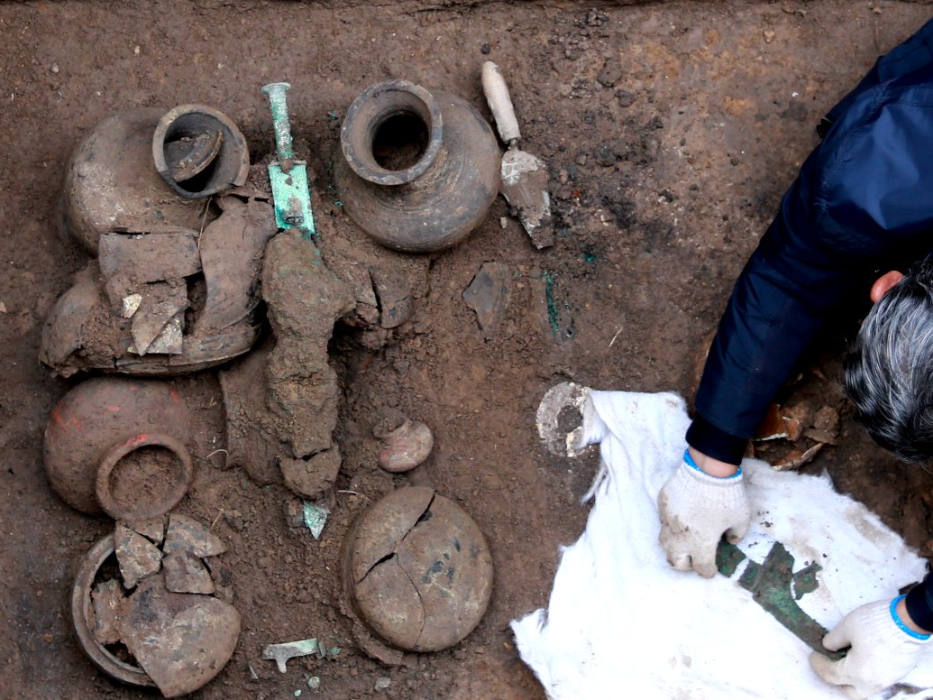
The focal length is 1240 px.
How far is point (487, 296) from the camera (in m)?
3.207
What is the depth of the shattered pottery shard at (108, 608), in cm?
291.6
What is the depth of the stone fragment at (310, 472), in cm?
296.7
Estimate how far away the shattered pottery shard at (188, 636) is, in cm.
292.2
